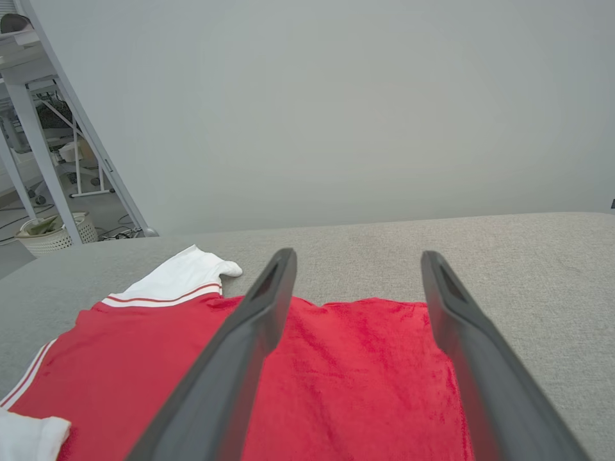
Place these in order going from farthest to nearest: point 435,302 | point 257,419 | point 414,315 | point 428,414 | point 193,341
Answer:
1. point 193,341
2. point 414,315
3. point 257,419
4. point 428,414
5. point 435,302

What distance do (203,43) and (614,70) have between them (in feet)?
2.339

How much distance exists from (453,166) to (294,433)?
1.736ft

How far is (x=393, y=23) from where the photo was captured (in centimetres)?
49.2

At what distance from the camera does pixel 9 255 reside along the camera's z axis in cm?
181.5

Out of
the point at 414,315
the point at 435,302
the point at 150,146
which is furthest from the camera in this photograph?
the point at 150,146

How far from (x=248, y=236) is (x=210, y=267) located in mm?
108

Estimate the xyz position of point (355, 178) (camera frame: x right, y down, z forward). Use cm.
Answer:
(10.4, -11.0, 66.5)

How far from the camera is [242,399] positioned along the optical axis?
0.069 metres

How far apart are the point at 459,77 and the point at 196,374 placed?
58.8 centimetres

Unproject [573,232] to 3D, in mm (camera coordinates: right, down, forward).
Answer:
(344, 3, 363)

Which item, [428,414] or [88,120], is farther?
[88,120]

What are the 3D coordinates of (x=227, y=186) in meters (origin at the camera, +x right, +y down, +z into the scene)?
(-0.193, -0.109, 0.796)

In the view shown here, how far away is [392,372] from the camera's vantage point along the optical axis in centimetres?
24.9

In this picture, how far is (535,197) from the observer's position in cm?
55.4

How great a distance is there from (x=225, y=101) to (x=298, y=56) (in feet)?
0.625

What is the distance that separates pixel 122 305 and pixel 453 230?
0.442 m

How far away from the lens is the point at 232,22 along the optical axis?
0.581 metres

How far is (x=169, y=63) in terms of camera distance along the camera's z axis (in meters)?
0.671

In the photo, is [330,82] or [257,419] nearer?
[257,419]

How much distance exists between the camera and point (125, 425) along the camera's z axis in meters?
0.273

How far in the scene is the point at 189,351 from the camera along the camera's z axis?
32.1cm

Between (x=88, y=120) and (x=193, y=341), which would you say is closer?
(x=193, y=341)
